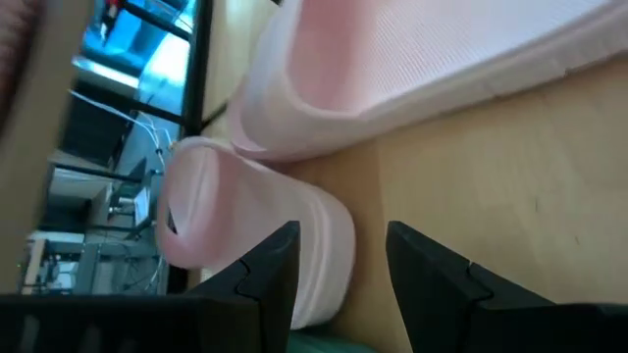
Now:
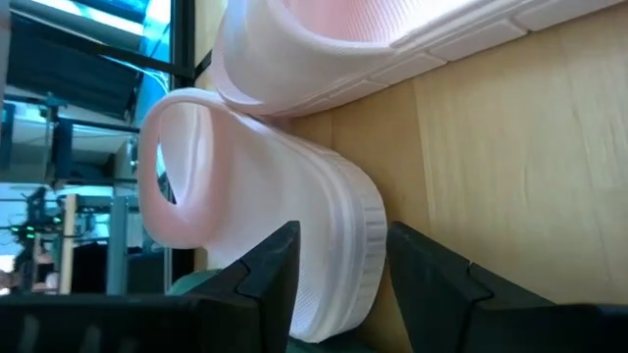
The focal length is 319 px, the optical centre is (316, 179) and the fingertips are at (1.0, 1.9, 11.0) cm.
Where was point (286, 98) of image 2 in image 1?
[286, 147]
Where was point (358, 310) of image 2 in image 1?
[328, 310]
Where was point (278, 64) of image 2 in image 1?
[283, 123]
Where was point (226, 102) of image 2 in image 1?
[235, 149]
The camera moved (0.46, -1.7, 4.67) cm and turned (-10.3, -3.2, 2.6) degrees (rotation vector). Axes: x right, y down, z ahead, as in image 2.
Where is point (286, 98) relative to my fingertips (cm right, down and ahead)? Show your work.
Same point in image 1: (286, 147)
Lens distortion: small
Without the rotation = (286, 147) rotated by (10.3, 3.2, -2.6) degrees = (300, 89)
Disparity in x = 300 - 286 = 14 px
Pixels from centre = 300 - 316 = -16 px
Depth = (focal length * move right - pixels from centre * move ahead) / disparity = (319 * 0.46 - (-16) * 4.67) / 14 = (146.74 - (-74.72)) / 14 = 221.46 / 14 = 15.8 cm
Right of the camera = (x - centre x) * depth / focal length = (286 - 316) * 15.8 / 319 = -1.5 cm
Down from the camera = (y - centre y) * depth / focal length = (98 - 179) * 15.8 / 319 = -4.0 cm
Offset = (right, down, depth) - fingertips = (-1.5, -4.0, 15.8) - (1.0, 1.9, 11.0) = (-2.5, -5.9, 4.8) cm
Between the fingers? no
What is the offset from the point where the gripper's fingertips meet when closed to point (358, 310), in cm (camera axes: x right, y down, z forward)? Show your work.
Same point in image 1: (328, 310)
Lens distortion: small
Without the rotation = (328, 310) rotated by (10.3, 3.2, -2.6) degrees = (349, 246)
Disparity in y = 246 - 310 = -64 px
Pixels from centre = 246 - 179 = 67 px
Depth = (focal length * move down - pixels from centre * move ahead) / disparity = (319 * (-1.7) - 67 * 4.67) / (-64) = (-542.3 - 312.89) / (-64) = -855.19 / (-64) = 13.4 cm
Right of the camera = (x - centre x) * depth / focal length = (358 - 316) * 13.4 / 319 = 1.8 cm
Down from the camera = (y - centre y) * depth / focal length = (310 - 179) * 13.4 / 319 = 5.5 cm
Offset = (right, down, depth) - fingertips = (1.8, 5.5, 13.4) - (1.0, 1.9, 11.0) = (0.8, 3.6, 2.4) cm
Between the fingers? no
